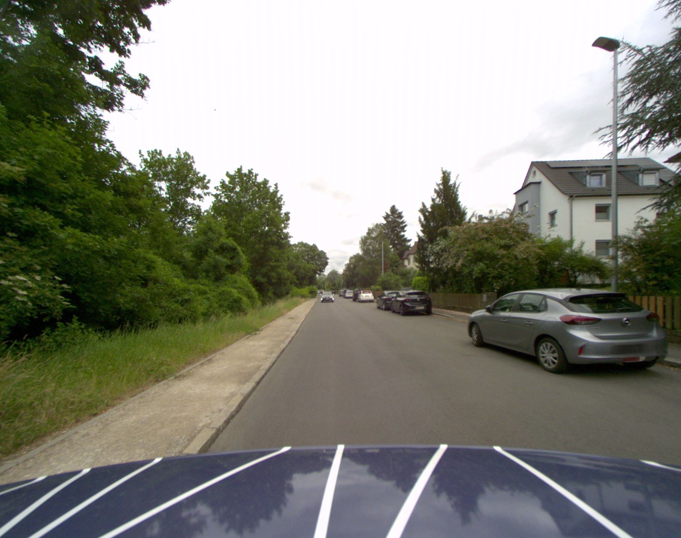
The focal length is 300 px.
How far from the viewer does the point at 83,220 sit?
272 inches

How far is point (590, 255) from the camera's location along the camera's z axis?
20028 mm

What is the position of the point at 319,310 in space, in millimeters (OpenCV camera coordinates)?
(-1766, 3466, 24752)

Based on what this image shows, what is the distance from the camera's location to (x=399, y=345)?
848cm

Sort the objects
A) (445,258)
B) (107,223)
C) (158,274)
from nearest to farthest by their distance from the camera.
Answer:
1. (107,223)
2. (158,274)
3. (445,258)

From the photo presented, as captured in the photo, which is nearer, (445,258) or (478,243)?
(478,243)

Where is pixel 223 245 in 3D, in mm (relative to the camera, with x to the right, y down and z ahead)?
(-7611, -1464, 20025)

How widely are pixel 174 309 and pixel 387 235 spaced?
73346 millimetres

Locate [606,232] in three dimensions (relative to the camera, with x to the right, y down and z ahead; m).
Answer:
(20.14, -2.72, 23.30)

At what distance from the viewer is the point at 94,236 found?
7.59 m

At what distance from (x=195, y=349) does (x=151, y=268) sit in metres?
6.83

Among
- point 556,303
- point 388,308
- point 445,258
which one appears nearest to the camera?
point 556,303

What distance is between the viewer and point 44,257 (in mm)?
6656

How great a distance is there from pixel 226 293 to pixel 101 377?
12.6m

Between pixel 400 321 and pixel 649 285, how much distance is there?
866 cm

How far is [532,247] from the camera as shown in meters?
14.1

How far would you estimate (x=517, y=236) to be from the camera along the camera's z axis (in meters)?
15.2

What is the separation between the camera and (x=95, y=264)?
7062 mm

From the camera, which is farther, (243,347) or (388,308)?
(388,308)

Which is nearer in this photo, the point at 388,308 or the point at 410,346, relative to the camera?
the point at 410,346

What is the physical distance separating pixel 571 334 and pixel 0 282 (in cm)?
917

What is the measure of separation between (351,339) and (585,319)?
647 centimetres

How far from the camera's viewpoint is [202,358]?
708 centimetres
